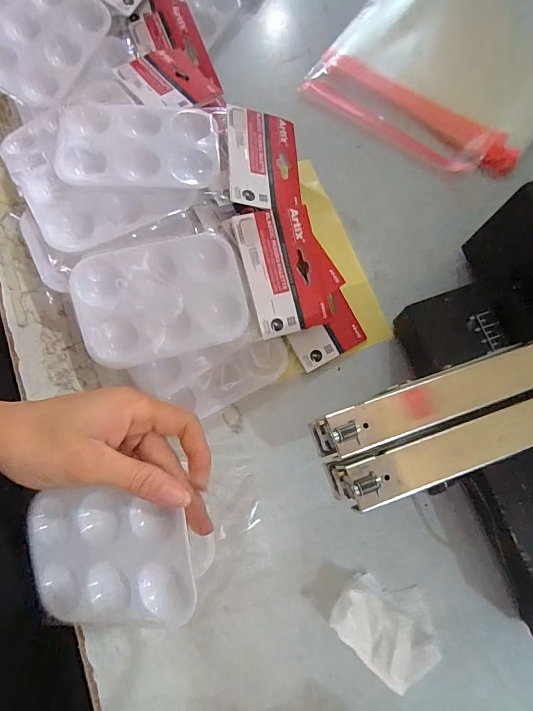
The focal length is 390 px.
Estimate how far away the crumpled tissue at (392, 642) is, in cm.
28.3
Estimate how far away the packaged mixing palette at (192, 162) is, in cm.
31.9
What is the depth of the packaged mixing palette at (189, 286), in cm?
30.6
